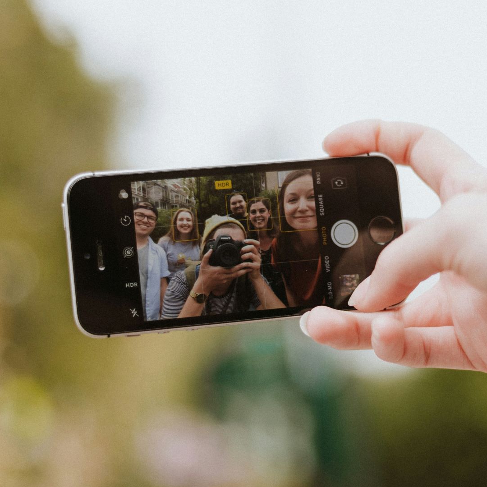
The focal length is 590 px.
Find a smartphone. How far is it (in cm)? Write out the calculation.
Location: (223, 242)
Endpoints: (70, 265), (400, 216)
Size in pixels = √((400 - 70)² + (265 - 216)²) = 334 px
Real size ≈ 13.8 cm
Distance = focal length · real size / size in pixels = 590 · 13.8 / 334 = 24.4 cm
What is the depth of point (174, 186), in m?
0.244
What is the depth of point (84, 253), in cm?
23.8
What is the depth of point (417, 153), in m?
0.243
